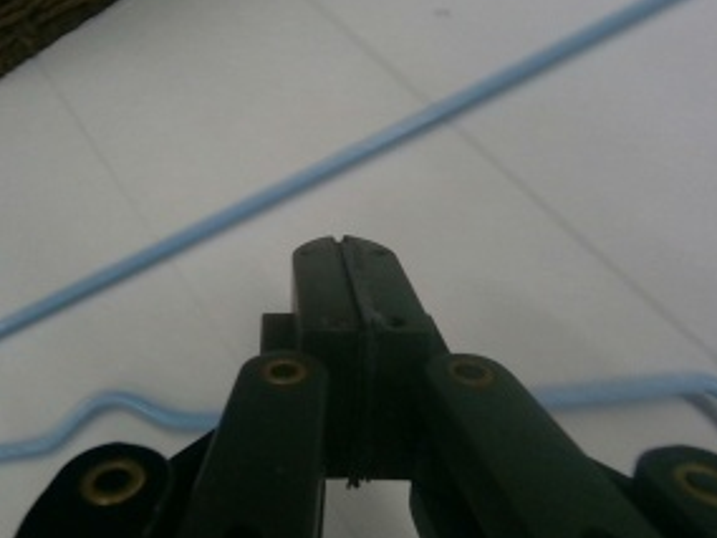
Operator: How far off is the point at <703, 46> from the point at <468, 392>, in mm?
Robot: 155 mm
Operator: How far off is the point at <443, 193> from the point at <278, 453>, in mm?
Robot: 116 mm
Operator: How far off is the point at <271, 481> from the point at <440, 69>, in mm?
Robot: 152 mm
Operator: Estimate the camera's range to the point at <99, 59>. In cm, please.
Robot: 18.8 cm
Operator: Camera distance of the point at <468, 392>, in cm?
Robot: 6.9 cm
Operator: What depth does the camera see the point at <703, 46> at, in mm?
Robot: 171 mm
